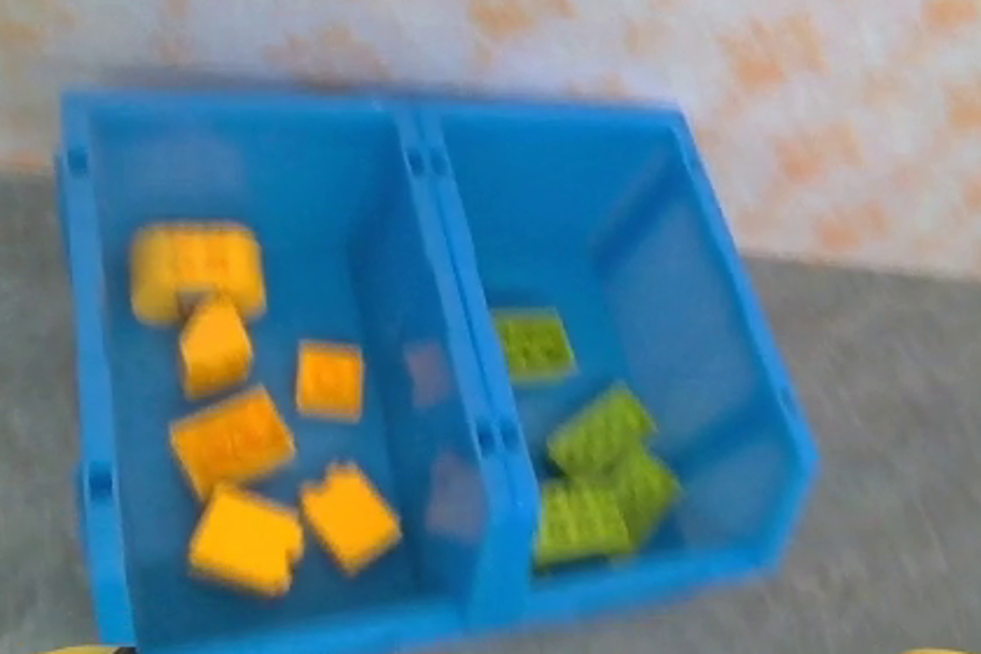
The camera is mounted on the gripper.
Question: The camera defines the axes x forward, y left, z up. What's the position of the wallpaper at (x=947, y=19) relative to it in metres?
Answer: (0.455, -0.224, 0.165)

